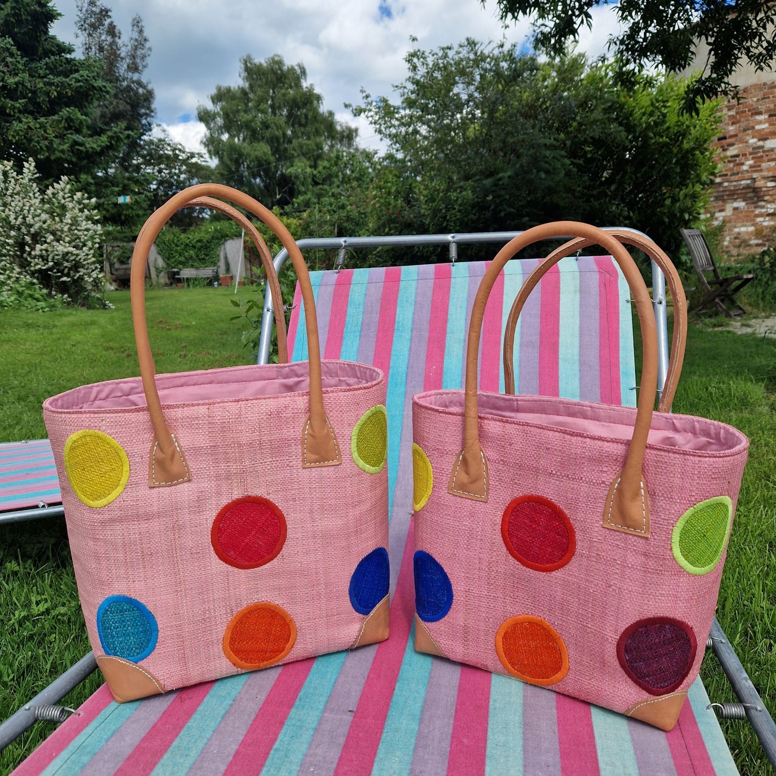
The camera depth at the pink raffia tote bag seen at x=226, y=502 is 0.723m.
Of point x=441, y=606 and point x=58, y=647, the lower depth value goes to point x=441, y=606.
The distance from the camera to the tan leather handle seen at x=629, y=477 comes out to 0.635m.
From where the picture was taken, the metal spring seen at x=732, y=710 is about 0.700m away.
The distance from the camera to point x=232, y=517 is 0.724m.
